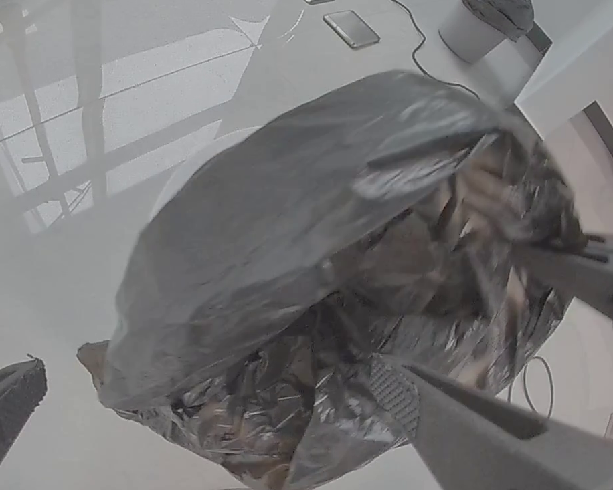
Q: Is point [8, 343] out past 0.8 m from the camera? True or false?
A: false
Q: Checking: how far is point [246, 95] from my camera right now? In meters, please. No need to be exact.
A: Around 0.57 m.
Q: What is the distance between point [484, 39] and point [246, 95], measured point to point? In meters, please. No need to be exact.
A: That's roughly 0.85 m.
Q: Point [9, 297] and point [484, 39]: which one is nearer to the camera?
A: Point [9, 297] is nearer the lens.
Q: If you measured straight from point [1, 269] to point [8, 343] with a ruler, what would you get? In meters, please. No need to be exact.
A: I'd say 0.09 m.
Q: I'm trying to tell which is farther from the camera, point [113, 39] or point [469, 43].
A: Point [469, 43].
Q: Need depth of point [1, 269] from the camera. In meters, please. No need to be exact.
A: It's 0.32 m away.
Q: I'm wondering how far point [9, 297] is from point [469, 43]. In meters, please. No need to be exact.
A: 1.31 m
